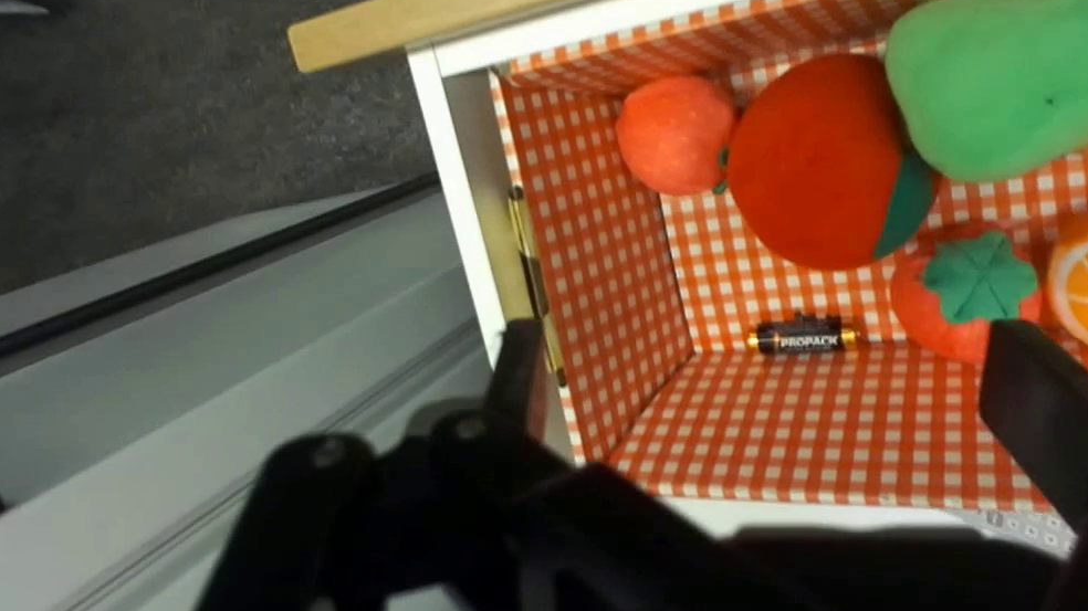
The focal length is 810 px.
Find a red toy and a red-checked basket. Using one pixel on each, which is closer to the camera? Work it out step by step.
Red toy: at (816, 164), depth: about 29.2 cm
Red-checked basket: at (600, 263), depth: about 36.0 cm
Compare the depths: 29.2 < 36.0
Answer: red toy
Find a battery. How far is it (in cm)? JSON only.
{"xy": [804, 336], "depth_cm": 37.9}
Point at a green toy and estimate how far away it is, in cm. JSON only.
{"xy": [1044, 71], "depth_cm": 23.4}
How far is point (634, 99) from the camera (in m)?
0.34
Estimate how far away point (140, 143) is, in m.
1.60
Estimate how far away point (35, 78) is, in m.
1.66
